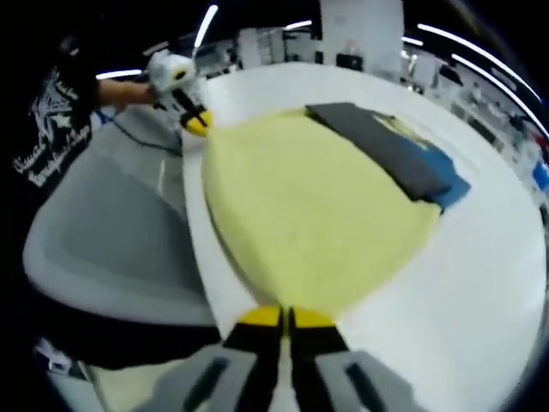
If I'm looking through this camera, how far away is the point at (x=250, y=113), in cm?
Roughly 37.4cm from the viewpoint.
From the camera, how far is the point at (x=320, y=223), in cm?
It's roughly 15.7cm from the lens.
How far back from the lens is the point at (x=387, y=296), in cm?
12.8cm, roughly.
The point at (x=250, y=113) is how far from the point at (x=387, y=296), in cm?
About 44.3cm.
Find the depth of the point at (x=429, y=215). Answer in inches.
Depth: 6.2in.
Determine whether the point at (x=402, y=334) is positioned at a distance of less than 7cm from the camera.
no
